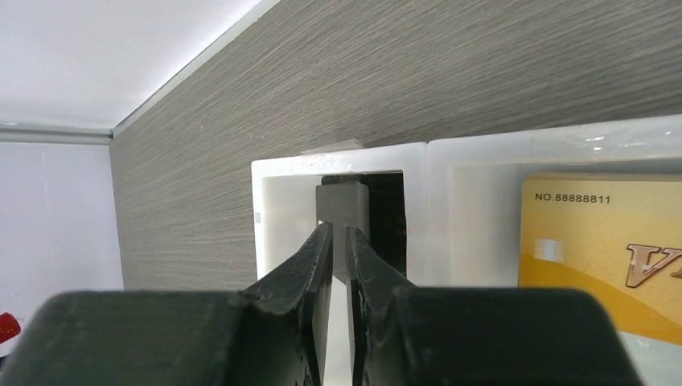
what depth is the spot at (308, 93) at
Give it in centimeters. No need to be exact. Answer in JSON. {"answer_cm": 29}
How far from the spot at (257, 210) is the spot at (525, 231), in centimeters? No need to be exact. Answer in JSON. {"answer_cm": 15}
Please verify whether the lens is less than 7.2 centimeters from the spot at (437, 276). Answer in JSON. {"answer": false}
